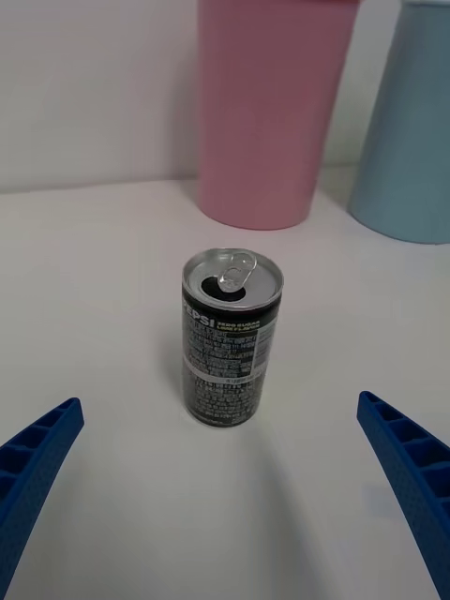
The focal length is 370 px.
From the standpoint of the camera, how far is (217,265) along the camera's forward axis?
199 millimetres

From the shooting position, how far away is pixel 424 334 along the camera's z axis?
1.021 ft

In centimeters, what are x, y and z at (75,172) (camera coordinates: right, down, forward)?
(-20.1, -17.6, 49.8)

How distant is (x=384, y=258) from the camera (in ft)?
1.34

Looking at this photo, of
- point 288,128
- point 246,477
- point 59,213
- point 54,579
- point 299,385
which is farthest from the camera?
point 59,213

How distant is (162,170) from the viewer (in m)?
0.54

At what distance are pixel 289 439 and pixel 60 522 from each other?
0.14 meters

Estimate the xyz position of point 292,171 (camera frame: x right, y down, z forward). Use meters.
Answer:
(0.076, -0.144, 0.403)

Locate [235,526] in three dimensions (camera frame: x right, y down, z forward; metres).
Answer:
(0.006, 0.117, 0.191)

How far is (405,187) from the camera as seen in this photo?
410 millimetres

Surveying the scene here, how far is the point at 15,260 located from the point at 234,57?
288mm

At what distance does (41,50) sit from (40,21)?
0.086ft

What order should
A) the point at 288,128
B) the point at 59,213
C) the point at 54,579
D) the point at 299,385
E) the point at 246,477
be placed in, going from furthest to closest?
1. the point at 59,213
2. the point at 288,128
3. the point at 299,385
4. the point at 246,477
5. the point at 54,579

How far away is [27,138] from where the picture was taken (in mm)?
456

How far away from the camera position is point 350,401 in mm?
254

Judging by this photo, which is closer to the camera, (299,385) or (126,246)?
(299,385)

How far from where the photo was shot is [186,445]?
0.22m

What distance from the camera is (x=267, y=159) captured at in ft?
1.28

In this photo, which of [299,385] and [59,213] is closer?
[299,385]

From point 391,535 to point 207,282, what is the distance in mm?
163

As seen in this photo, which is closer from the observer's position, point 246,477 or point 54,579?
point 54,579

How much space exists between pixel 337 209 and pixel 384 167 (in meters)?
0.09

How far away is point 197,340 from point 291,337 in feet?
0.42
